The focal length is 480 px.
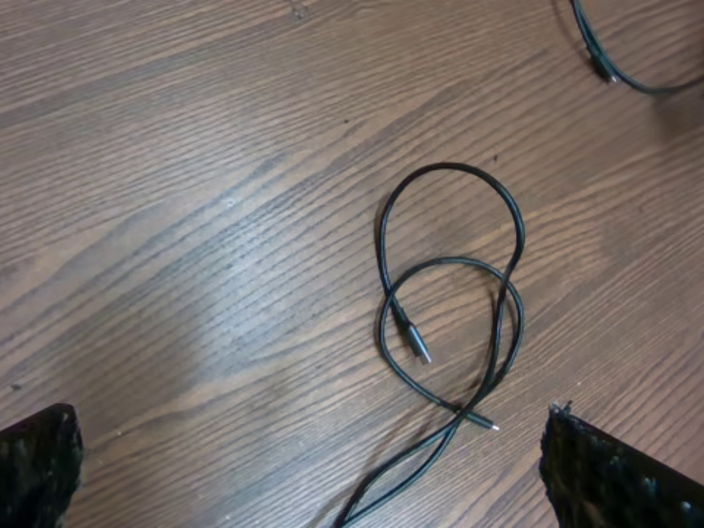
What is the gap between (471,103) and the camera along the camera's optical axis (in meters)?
0.397

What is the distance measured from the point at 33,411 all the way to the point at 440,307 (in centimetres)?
28.2

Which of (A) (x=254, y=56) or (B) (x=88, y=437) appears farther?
(A) (x=254, y=56)

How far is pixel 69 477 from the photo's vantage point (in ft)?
0.289

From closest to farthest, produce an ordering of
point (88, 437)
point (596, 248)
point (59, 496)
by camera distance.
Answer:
1. point (59, 496)
2. point (88, 437)
3. point (596, 248)

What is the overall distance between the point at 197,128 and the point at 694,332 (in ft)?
1.493

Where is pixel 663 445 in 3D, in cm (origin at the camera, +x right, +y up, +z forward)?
(26.2, -15.3, 41.8)

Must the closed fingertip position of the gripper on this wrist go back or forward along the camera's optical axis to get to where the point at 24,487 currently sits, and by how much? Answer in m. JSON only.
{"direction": "back", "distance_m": 0.021}

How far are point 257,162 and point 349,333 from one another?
13.9 centimetres

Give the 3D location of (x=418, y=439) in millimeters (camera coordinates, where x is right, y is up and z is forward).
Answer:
(48, -128, 351)

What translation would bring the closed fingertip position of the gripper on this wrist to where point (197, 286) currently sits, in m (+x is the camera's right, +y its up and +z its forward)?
(-0.096, 0.019, 0.218)

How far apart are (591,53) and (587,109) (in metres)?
0.052

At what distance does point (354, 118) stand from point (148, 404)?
248mm

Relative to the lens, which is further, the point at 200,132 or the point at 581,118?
the point at 581,118

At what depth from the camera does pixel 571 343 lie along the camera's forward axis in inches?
15.77

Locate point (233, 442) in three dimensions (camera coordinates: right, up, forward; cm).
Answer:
(-7.8, -11.8, 31.0)

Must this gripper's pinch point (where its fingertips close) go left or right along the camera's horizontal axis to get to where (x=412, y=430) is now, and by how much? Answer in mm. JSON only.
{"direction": "right", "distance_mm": 51}

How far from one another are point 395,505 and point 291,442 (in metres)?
0.090

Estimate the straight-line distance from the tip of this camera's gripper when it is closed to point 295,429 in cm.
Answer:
24.3

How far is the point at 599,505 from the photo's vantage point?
82mm

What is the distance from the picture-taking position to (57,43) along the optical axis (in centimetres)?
30.2

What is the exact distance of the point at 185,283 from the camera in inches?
12.23

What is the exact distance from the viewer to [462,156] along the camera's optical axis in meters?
0.388

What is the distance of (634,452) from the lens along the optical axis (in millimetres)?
78

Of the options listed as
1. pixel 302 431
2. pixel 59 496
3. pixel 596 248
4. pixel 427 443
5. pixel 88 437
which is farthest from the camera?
pixel 596 248

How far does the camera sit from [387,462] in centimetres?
34.1

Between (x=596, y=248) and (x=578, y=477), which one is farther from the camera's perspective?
(x=596, y=248)
